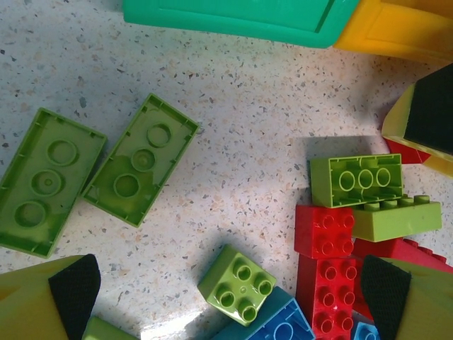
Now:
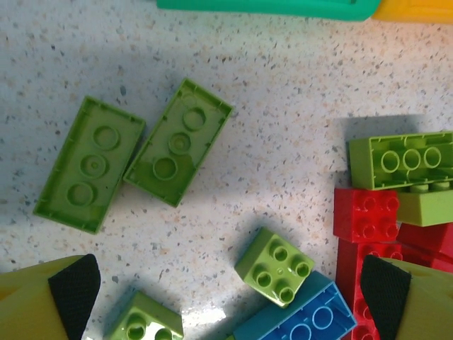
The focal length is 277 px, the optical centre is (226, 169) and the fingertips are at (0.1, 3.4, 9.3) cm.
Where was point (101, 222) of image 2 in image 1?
[54, 244]
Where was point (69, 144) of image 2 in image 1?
[19, 159]
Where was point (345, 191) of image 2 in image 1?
[305, 208]
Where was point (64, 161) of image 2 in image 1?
[12, 177]
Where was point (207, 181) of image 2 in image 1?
[170, 199]
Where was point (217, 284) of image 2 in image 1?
[179, 304]
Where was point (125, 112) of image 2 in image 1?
[85, 126]
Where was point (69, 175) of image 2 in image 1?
[17, 193]
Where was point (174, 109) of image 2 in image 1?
[138, 124]
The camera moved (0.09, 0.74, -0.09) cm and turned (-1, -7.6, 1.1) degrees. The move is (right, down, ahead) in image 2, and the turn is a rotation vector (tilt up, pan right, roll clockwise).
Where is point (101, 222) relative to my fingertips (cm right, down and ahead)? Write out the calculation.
Same point in image 1: (54, 244)
Lens distortion: small
With the camera's turn undone = (54, 244) rotated by (1, 7.6, -1.1) degrees = (103, 237)
Disparity in y = 237 - 222 = 15 px
Pixels from centre = 237 - 169 = 68 px
Depth = (focal length * move down - pixels from centre * move ahead) / disparity = (277 * 0.74 - 68 * (-0.09)) / 15 = (204.98 - (-6.12)) / 15 = 211.1 / 15 = 14.1 cm
Right of the camera = (x - centre x) * depth / focal length = (101 - 226) * 14.1 / 277 = -6.4 cm
Down from the camera = (y - centre y) * depth / focal length = (222 - 169) * 14.1 / 277 = 2.7 cm
From the fingertips = (right, down, depth) - fingertips = (-6.4, 2.7, 14.1) - (0.1, 3.4, 9.3) = (-6.5, -0.7, 4.8) cm
Between the fingers? no
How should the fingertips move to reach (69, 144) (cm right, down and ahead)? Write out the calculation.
Same point in image 1: (19, 159)
Lens distortion: small
With the camera's turn undone = (19, 159) rotated by (1, 7.6, -1.1) degrees = (71, 158)
Disparity in y = 158 - 144 = 14 px
Pixels from centre = 158 - 169 = -11 px
Depth = (focal length * move down - pixels from centre * move ahead) / disparity = (277 * 0.74 - (-11) * (-0.09)) / 14 = (204.98 - 0.99) / 14 = 203.99 / 14 = 14.6 cm
Right of the camera = (x - centre x) * depth / focal length = (69 - 226) * 14.6 / 277 = -8.3 cm
Down from the camera = (y - centre y) * depth / focal length = (144 - 169) * 14.6 / 277 = -1.3 cm
From the fingertips = (right, down, depth) - fingertips = (-8.3, -1.3, 14.6) - (0.1, 3.4, 9.3) = (-8.4, -4.7, 5.3) cm
Between the fingers? no
